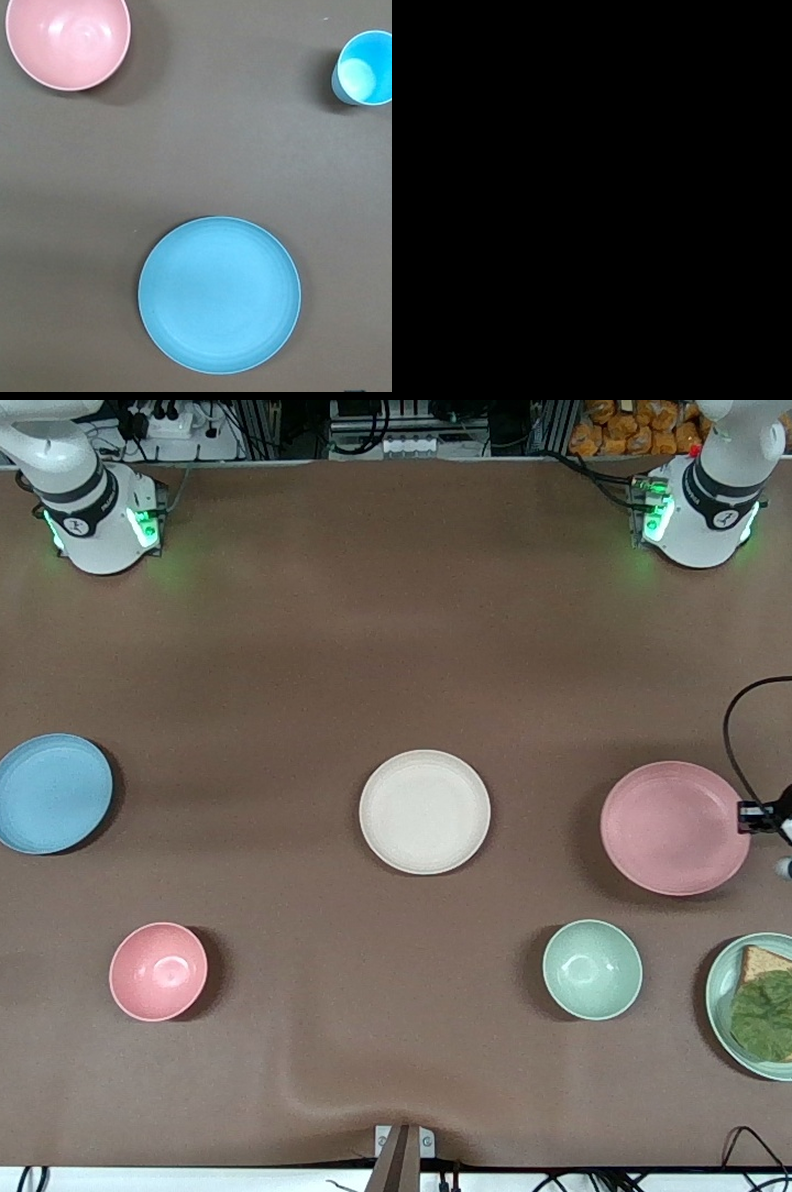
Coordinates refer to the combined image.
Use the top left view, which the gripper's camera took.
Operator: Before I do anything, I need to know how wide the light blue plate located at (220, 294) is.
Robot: approx. 0.206 meters
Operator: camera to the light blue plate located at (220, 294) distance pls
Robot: approx. 0.607 meters
